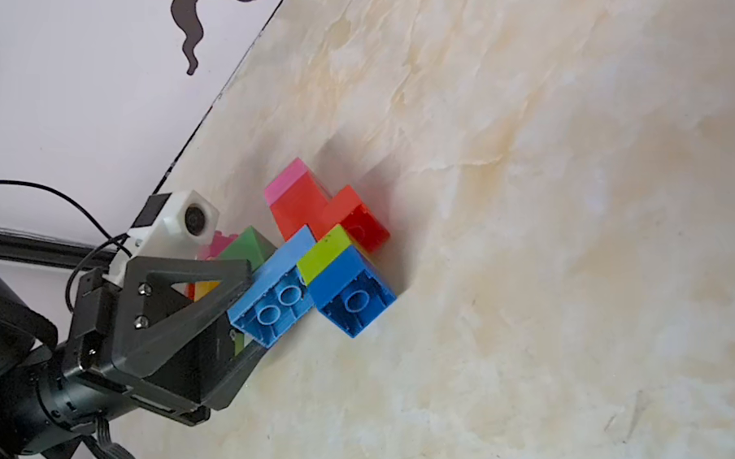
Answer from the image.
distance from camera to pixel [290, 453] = 0.361 m.
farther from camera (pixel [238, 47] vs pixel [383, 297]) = Pixel [238, 47].
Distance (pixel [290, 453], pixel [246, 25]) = 0.415 m.
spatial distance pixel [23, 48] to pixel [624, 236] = 0.630 m.
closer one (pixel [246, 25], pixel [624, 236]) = Pixel [624, 236].
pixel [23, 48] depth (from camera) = 0.597 m.
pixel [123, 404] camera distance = 0.335 m.
